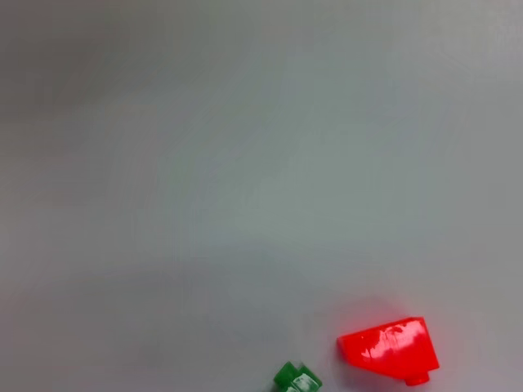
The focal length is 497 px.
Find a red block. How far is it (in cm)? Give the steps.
Position in the image: (387, 349)
Opposite edges: (355, 366), (433, 345)
Size in pixels = √((433 − 355)² + (366 − 345)²) = 81 px
Actual size ≈ 2.9 cm
Distance from the camera = focal length × actual size ÷ size in pixels = 497 × 2.9 ÷ 81 = 17.8 cm
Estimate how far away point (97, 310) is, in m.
0.20
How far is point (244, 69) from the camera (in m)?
0.23
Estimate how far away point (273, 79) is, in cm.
22.3
